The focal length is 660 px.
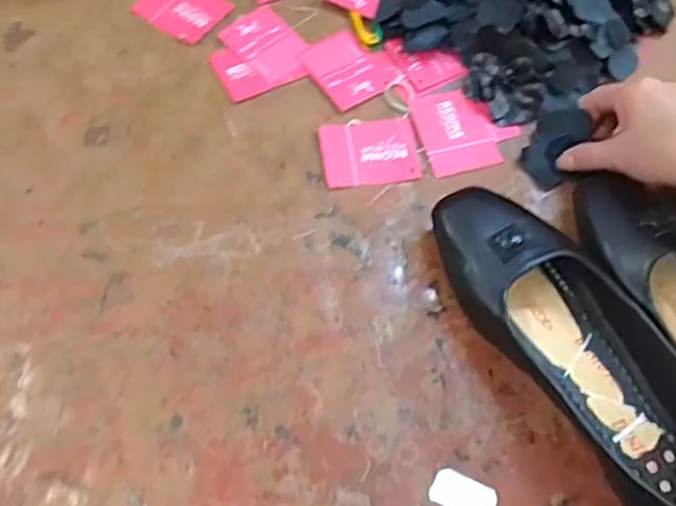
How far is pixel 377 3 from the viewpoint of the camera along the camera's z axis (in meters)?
0.575

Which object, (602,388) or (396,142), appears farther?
(396,142)

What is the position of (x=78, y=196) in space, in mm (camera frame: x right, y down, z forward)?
(-200, -44, 500)

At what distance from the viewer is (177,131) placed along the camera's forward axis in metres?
0.526

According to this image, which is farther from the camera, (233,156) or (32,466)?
(233,156)

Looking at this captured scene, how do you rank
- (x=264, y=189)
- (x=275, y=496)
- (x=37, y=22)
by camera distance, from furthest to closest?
(x=37, y=22)
(x=264, y=189)
(x=275, y=496)

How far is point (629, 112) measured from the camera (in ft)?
1.499

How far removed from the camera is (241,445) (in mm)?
429

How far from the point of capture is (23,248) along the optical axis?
0.480 meters

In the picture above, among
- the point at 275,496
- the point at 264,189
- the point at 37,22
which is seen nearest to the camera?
the point at 275,496

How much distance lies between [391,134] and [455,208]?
98 mm

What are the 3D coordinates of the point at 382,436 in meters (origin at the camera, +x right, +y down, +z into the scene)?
(0.029, 0.119, 0.435)

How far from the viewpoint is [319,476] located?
42.3cm

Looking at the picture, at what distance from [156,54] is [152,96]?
0.044m

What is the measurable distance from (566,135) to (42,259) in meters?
0.402

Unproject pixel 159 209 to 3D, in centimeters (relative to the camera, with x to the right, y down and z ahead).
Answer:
(-13.6, -3.3, 49.7)

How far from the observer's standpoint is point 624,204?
0.471 m

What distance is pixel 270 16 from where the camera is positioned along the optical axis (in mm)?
574

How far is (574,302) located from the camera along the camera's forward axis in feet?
1.544

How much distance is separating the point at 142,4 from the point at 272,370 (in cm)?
35.3

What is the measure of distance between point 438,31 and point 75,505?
44.4cm

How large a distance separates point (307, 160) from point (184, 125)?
0.337ft

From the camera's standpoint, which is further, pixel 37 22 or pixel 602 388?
pixel 37 22
